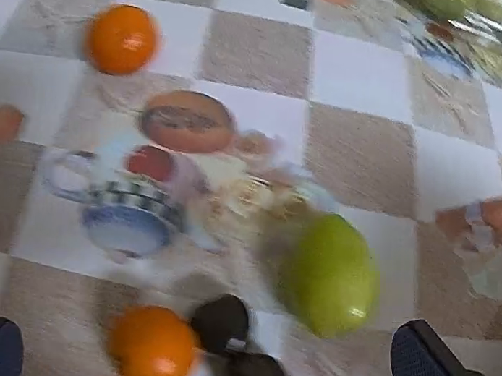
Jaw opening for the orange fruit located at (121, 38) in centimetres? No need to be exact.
Probably around 4 centimetres.

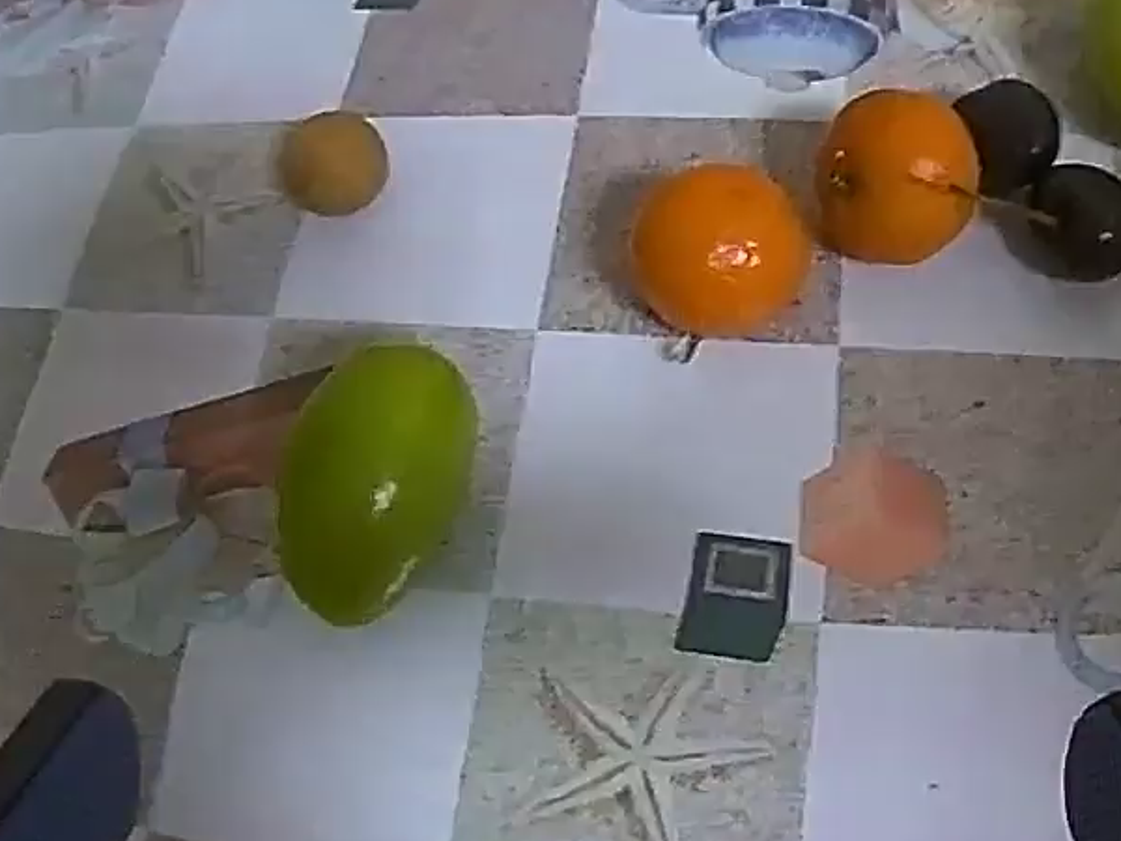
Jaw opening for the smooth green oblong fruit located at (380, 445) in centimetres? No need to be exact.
Probably around 4 centimetres.

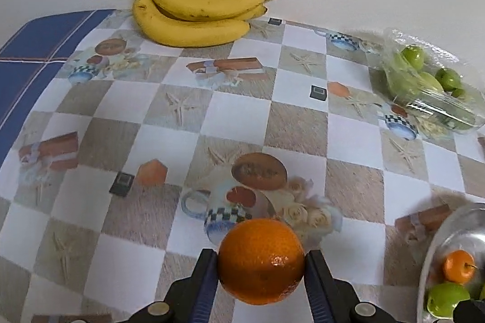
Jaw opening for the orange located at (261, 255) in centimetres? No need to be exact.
Probably around 4 centimetres.

